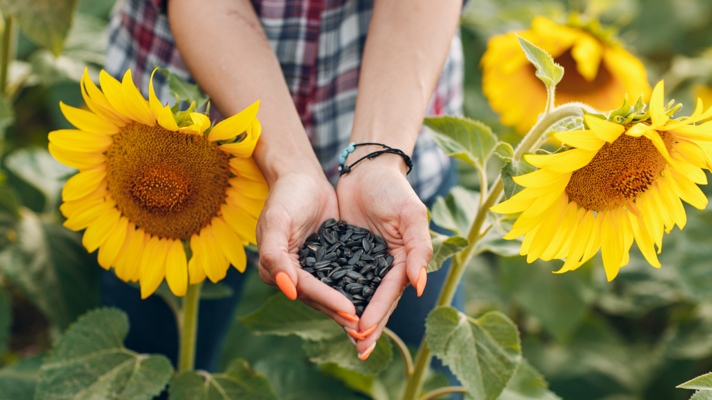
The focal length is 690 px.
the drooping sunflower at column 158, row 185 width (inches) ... 8
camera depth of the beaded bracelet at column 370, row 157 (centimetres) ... 61
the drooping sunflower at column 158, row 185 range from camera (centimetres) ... 61
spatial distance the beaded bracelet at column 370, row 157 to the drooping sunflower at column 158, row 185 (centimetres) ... 19
